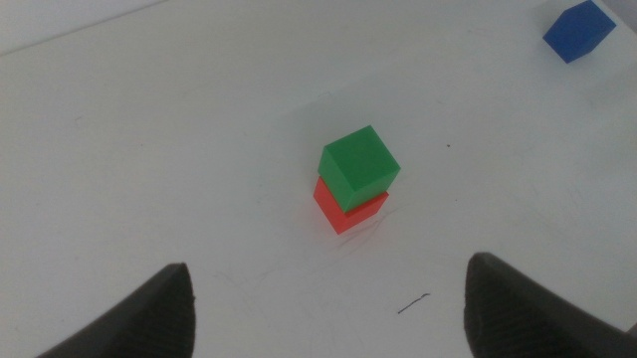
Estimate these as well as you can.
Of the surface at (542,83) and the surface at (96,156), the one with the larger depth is the surface at (542,83).
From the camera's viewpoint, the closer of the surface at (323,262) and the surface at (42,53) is the surface at (323,262).
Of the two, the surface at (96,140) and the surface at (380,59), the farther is the surface at (380,59).
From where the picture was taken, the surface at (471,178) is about 51 cm away.
